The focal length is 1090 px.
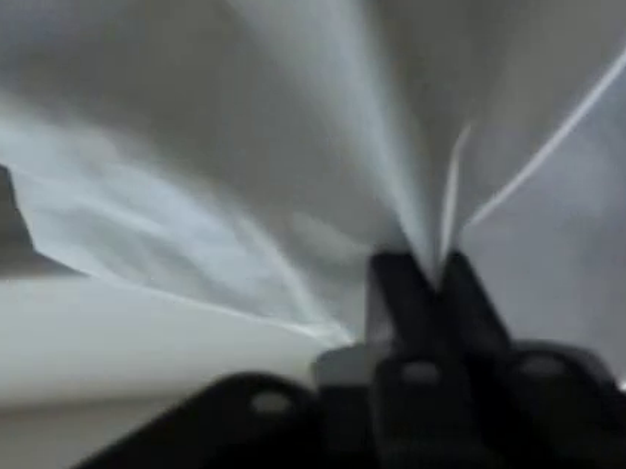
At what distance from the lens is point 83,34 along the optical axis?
0.175m

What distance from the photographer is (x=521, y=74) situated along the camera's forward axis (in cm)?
16.4

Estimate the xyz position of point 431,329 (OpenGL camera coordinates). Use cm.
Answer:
(1.5, -1.2, -14.4)

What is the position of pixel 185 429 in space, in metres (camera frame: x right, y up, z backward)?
(-0.014, -0.021, -0.116)

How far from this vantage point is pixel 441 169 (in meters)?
0.163

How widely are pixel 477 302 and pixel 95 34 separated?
0.075 metres

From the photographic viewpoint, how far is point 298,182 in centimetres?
17.1

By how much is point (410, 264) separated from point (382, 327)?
16mm

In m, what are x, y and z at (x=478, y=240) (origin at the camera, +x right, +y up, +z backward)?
(0.026, -0.001, -0.177)

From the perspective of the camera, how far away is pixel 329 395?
13.2 cm

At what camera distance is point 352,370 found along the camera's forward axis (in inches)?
5.60

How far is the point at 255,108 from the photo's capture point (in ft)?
0.565

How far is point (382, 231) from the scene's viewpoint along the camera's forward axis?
0.168 m

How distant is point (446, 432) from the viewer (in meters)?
0.117
